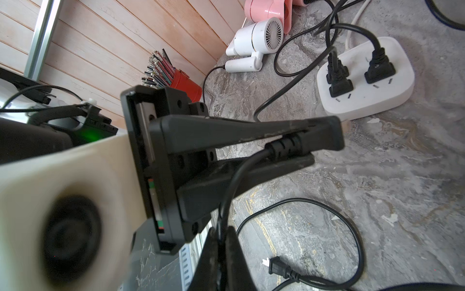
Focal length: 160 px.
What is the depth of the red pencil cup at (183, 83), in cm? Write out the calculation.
Actual span ~ 10.8 cm
Edge pixels: (173, 77), (201, 95)
Span in pixels = sqrt((201 - 173)**2 + (95 - 77)**2) = 33 px
Depth = focal length * actual span / span in pixels = 160 * 10.8 / 33 = 52.4 cm
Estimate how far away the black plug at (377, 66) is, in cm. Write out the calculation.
Actual span ~ 3.4 cm
Edge pixels: (372, 53), (382, 79)
Span in pixels = sqrt((382 - 372)**2 + (79 - 53)**2) = 28 px
Depth = focal length * actual span / span in pixels = 160 * 3.4 / 28 = 19.4 cm
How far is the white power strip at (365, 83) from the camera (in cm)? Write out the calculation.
Actual span ~ 9.8 cm
Edge pixels: (353, 47), (376, 112)
Span in pixels = sqrt((376 - 353)**2 + (112 - 47)**2) = 69 px
Depth = focal length * actual span / span in pixels = 160 * 9.8 / 69 = 22.7 cm
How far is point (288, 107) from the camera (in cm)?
32.5
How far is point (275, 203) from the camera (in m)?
0.271
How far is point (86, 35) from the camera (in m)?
0.496
